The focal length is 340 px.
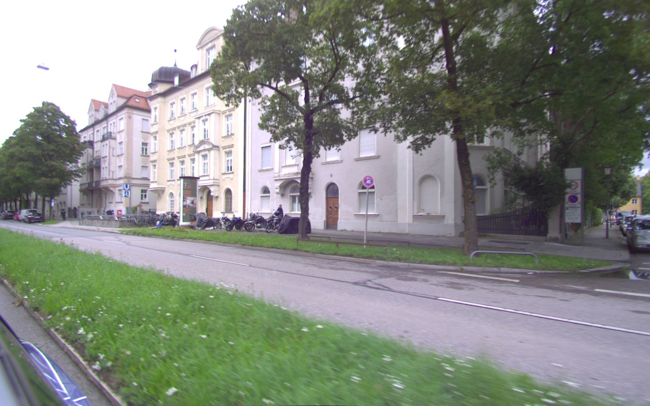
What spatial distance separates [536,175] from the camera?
606 inches

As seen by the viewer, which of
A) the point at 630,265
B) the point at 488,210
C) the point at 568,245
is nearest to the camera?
the point at 630,265

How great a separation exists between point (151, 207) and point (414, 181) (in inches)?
1836

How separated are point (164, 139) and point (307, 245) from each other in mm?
35338

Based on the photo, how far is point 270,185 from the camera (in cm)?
2896

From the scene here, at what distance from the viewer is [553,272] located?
29.0 feet

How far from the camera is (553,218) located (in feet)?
51.2

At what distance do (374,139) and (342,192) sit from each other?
4162mm

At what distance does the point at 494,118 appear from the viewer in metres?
8.97

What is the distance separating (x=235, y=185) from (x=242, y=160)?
8.42 ft

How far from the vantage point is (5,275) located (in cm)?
675

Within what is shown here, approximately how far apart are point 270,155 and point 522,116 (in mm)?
21821

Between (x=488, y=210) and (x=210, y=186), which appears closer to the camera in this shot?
(x=488, y=210)

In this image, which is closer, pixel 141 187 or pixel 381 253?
pixel 381 253

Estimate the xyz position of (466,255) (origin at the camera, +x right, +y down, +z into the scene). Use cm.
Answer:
(485, 173, 1116)

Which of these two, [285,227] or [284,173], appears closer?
[285,227]

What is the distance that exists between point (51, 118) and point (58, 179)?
863 cm

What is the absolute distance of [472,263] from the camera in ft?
30.4

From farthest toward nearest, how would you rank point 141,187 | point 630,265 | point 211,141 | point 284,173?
point 141,187
point 211,141
point 284,173
point 630,265

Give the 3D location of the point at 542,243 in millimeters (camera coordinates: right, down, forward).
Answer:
(10162, 1848, 15411)

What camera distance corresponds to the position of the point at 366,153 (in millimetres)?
22633

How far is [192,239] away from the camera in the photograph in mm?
17788

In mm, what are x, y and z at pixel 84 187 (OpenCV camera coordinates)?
(-42953, -2481, 61507)
